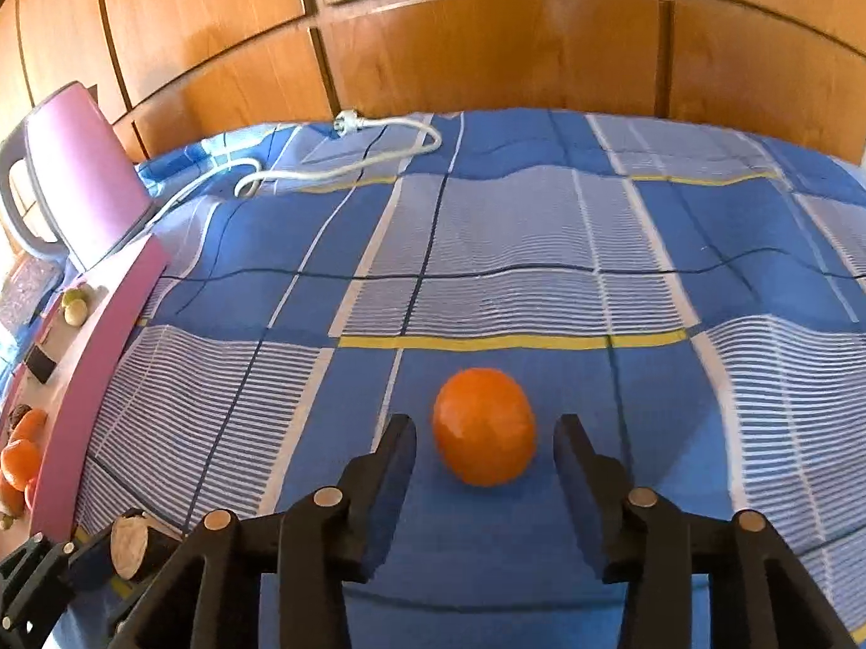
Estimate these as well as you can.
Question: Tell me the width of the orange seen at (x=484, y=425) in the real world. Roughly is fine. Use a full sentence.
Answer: The true width of the orange seen at (x=484, y=425) is 3 cm.

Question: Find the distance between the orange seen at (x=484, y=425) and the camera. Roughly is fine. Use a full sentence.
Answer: Measured from the camera, the orange seen at (x=484, y=425) is 11 cm away.

